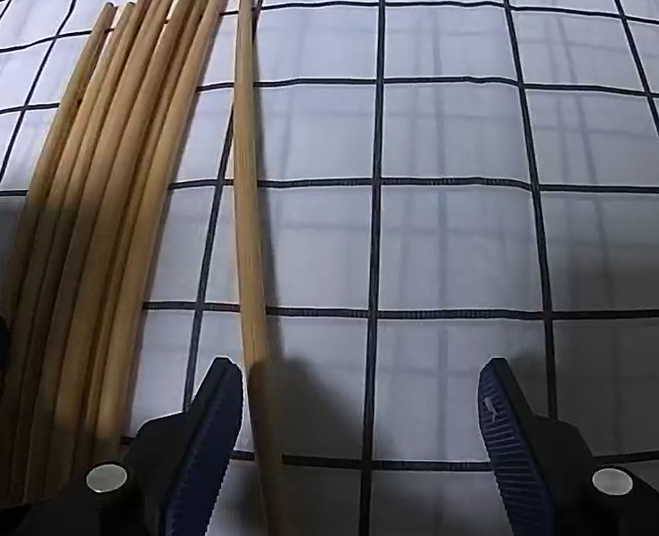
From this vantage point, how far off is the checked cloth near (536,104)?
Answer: Around 6.4 inches.
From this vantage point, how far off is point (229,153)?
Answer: Around 6.6 inches.
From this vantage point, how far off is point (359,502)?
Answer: Around 5.0 inches.
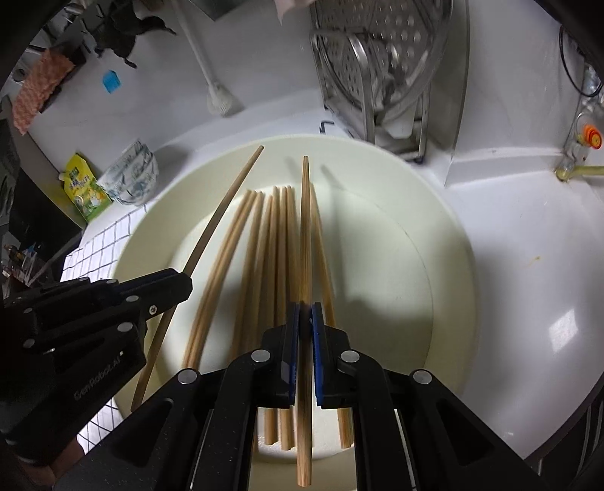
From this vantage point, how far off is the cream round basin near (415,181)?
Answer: Around 5.9 inches.
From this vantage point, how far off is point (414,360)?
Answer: Around 5.5 inches.
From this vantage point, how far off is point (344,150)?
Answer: Around 7.4 inches.
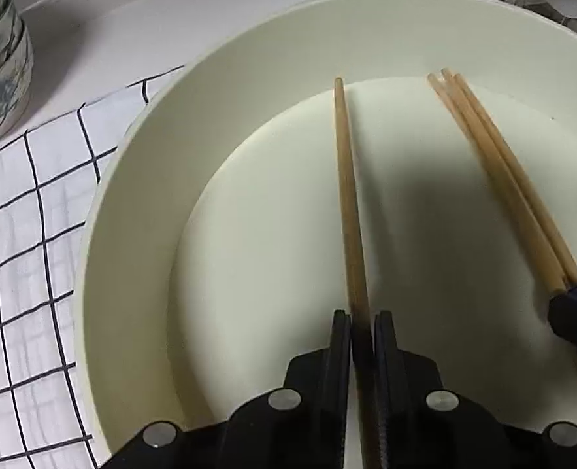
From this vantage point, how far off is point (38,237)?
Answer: Around 8.7 inches.
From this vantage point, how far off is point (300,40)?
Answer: Around 7.1 inches.
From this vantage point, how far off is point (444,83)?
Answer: Around 8.3 inches.
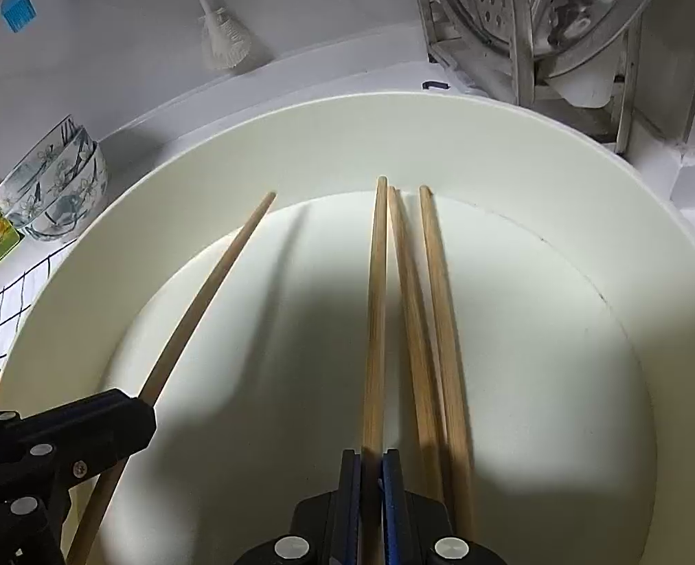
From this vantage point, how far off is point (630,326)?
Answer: Around 5.5 inches.
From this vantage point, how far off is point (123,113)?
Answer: Around 15.8 inches.
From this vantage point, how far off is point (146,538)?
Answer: Around 5.6 inches.
